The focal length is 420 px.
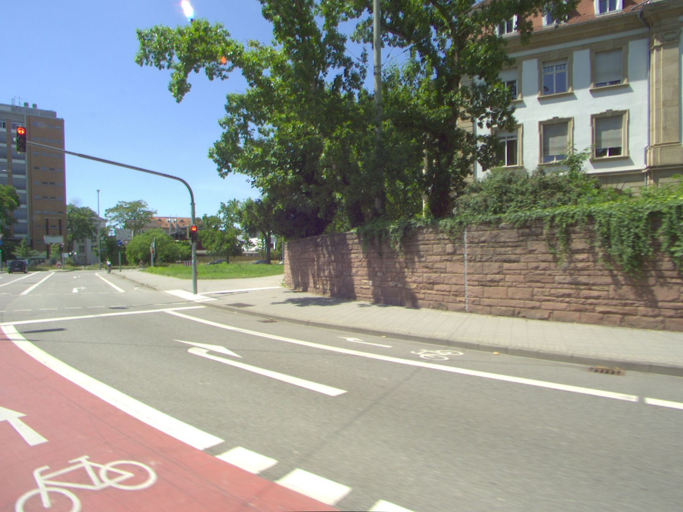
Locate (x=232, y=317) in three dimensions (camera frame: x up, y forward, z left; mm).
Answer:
(-1709, 12092, 3165)

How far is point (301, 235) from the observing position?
1975 cm

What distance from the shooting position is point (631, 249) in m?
8.44

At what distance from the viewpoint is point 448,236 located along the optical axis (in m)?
11.5

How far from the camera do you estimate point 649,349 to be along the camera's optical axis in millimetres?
7043

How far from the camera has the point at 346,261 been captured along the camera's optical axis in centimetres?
1533

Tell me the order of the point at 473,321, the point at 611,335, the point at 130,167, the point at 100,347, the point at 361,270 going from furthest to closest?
the point at 130,167, the point at 361,270, the point at 473,321, the point at 611,335, the point at 100,347

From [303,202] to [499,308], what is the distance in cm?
1004

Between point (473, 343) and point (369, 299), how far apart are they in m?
6.49

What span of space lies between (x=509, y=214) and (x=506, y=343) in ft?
12.7

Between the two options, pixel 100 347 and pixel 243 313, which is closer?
pixel 100 347

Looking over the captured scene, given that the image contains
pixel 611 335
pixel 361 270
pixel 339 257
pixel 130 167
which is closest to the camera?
pixel 611 335

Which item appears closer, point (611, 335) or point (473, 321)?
point (611, 335)

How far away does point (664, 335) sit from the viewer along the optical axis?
8.02 m

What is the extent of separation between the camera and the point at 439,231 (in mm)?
11708

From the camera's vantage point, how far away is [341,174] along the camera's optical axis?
15520 mm

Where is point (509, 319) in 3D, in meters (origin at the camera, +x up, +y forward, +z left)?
(-1.47, 10.16, -4.03)

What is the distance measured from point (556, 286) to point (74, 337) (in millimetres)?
10440

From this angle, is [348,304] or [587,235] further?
[348,304]

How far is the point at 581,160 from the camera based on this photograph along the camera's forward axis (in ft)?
37.3

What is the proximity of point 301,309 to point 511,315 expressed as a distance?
19.5ft

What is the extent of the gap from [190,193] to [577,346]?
1732 centimetres

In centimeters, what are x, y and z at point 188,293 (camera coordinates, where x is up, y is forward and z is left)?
(-174, 1980, 730)
